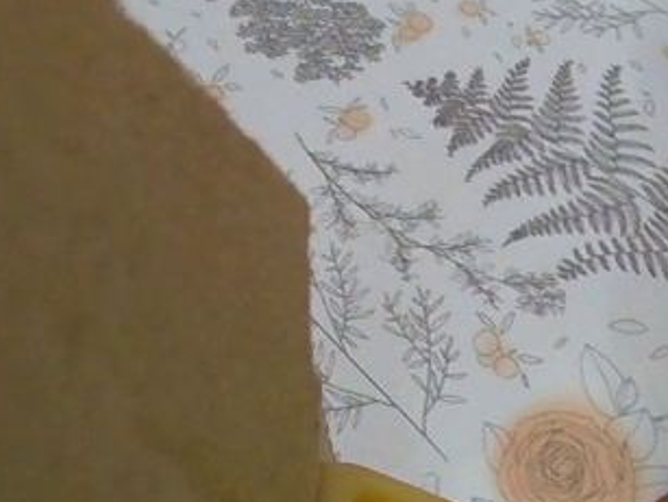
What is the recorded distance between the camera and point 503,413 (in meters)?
0.29

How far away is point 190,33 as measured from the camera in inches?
14.42

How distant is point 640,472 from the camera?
0.28 metres

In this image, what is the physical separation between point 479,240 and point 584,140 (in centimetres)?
6.4

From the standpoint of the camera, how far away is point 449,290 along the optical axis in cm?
31.0

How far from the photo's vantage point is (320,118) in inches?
13.57

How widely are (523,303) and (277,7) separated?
17.1 cm

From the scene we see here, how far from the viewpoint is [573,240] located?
0.32 meters

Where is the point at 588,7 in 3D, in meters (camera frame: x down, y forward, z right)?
(-0.108, 0.373, 0.112)

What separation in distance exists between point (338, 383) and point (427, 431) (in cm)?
3.3

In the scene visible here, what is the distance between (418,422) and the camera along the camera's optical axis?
11.30 inches

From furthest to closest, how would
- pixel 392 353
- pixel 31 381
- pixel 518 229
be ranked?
pixel 518 229 > pixel 392 353 > pixel 31 381

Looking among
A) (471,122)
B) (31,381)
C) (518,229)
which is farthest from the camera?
(471,122)

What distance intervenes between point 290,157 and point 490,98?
8.7cm

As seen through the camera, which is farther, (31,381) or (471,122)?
(471,122)

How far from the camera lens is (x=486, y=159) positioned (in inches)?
13.22

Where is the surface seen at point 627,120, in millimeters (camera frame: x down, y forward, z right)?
(-53, 345, 118)

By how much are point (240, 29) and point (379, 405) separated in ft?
0.58

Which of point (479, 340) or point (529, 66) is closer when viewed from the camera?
point (479, 340)

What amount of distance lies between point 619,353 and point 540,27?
0.490 feet

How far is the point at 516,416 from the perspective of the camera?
0.29 metres

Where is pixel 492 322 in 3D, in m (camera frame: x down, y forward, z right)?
(0.025, 0.304, 0.055)

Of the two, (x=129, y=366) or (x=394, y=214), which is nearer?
(x=129, y=366)
